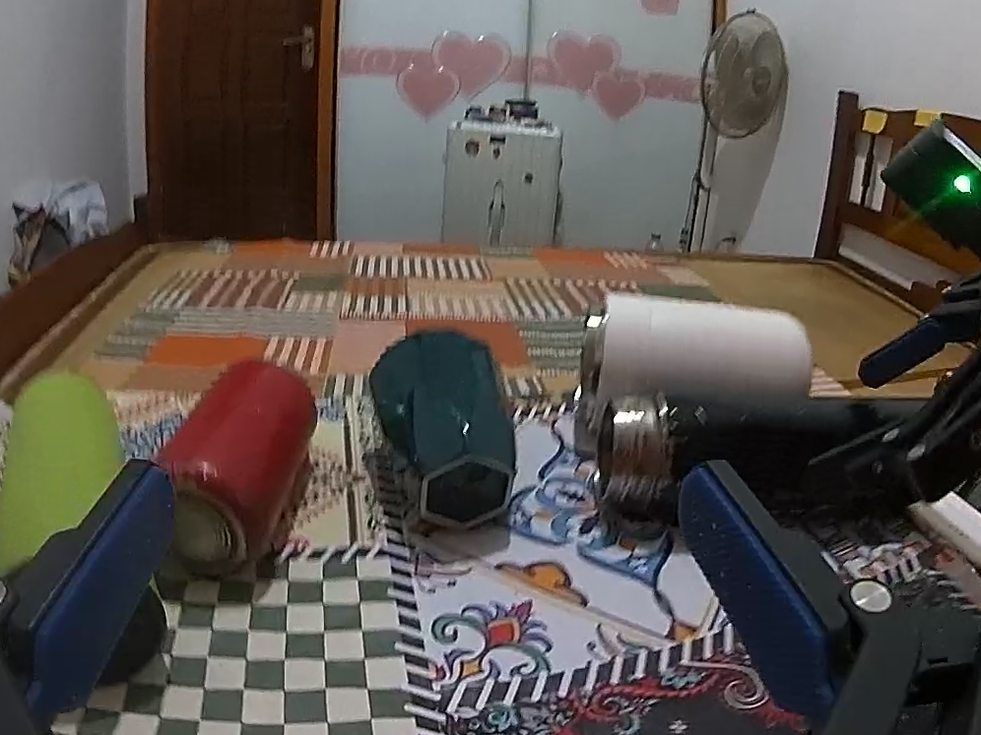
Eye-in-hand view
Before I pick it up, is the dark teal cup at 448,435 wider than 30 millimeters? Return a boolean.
True
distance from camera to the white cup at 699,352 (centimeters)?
~30.6 centimeters
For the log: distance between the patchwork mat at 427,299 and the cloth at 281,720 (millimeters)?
~944 millimeters
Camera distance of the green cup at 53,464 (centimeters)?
~20.0 centimeters
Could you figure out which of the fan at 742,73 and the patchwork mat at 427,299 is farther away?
The fan
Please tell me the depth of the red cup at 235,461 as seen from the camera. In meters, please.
~0.230 meters
